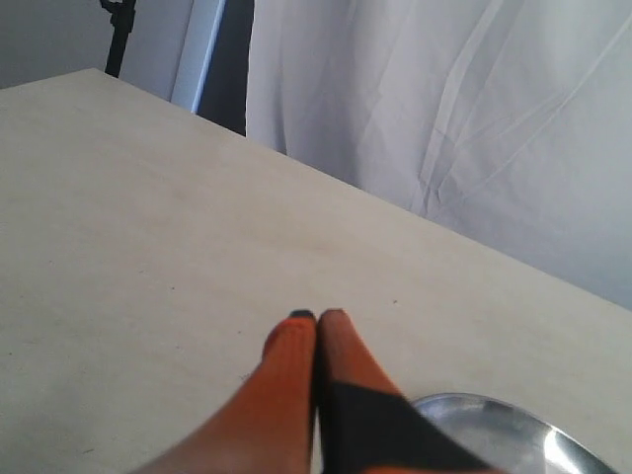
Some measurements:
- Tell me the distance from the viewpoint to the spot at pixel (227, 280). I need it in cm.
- 40.4 cm
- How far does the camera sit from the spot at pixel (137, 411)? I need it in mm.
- 278 mm
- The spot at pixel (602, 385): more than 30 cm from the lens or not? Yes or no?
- yes
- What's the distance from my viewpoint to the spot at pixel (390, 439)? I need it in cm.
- 6.6 cm
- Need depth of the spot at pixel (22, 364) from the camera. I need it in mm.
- 276 mm
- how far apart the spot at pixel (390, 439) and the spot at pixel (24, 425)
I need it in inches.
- 9.9 in
